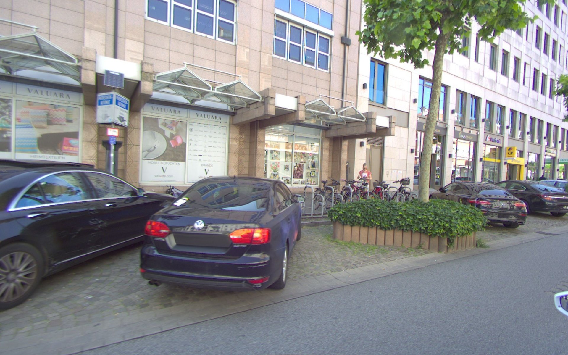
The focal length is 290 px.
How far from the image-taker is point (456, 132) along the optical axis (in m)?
23.7

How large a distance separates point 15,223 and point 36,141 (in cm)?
852

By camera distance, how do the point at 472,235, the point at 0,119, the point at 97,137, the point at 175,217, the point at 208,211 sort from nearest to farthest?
the point at 175,217, the point at 208,211, the point at 472,235, the point at 0,119, the point at 97,137

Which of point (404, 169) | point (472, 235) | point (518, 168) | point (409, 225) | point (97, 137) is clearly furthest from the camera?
point (518, 168)

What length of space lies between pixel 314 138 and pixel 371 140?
4.25 m

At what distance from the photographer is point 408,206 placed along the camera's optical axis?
6532 mm

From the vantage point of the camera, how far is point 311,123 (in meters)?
15.1

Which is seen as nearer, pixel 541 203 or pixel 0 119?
pixel 0 119

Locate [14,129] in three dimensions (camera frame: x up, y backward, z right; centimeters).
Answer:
(155, -929, -867)

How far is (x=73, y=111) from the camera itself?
1009 cm

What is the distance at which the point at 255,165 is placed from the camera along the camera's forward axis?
13782 mm

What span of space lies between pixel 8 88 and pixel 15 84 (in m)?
0.22

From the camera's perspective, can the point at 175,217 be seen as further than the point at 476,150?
No

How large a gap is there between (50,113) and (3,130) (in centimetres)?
133

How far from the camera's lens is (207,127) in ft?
41.5

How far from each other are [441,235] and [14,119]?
12.7 metres

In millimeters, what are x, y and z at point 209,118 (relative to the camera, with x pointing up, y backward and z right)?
(2544, -12647, -3342)

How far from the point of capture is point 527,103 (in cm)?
3090

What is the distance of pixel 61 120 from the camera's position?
9.94 meters

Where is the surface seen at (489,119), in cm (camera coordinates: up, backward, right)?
(525, -2651, 1846)

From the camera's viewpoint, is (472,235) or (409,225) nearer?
(409,225)

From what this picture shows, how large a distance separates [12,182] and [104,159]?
8769 millimetres

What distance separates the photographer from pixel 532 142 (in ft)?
107
